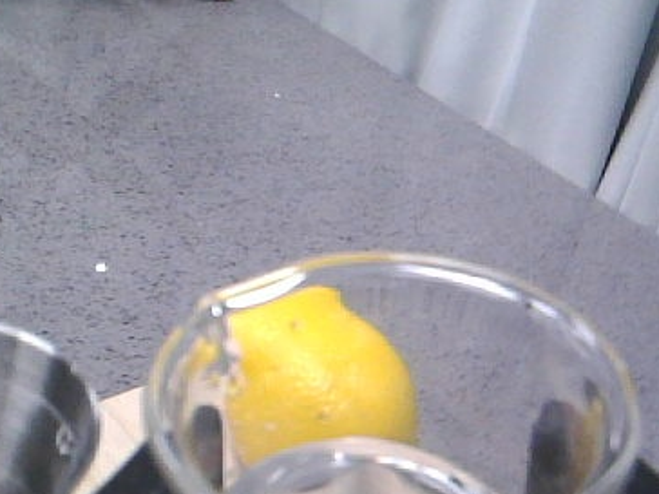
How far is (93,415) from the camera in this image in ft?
0.486

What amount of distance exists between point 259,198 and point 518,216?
175mm

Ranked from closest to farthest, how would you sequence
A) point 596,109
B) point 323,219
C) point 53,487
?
point 53,487
point 323,219
point 596,109

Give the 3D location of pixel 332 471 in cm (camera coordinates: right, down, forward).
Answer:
(0.0, 3.1, 12.4)

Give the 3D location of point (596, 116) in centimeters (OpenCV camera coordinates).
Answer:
(19.0, -9.3, 61.9)

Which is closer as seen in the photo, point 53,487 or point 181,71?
point 53,487

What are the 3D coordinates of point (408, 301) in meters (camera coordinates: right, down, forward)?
(0.010, 0.007, 0.109)

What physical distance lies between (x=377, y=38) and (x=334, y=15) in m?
0.055

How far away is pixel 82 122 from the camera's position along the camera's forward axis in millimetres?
560

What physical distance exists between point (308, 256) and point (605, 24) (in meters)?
0.272

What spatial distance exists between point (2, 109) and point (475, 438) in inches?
19.61

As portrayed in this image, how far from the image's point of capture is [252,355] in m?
0.111

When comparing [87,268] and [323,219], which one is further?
[323,219]

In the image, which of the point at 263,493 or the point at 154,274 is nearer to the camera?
the point at 263,493

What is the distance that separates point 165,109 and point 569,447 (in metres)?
0.529

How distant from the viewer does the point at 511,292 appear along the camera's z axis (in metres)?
0.107

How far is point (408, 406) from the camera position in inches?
4.65

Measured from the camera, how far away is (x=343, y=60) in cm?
75.0

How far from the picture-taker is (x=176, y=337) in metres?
0.101

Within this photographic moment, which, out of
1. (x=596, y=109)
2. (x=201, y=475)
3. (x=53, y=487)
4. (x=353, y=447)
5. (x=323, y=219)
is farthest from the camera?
(x=596, y=109)

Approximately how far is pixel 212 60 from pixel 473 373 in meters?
0.609

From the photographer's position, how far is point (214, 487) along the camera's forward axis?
108mm

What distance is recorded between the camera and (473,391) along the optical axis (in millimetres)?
113
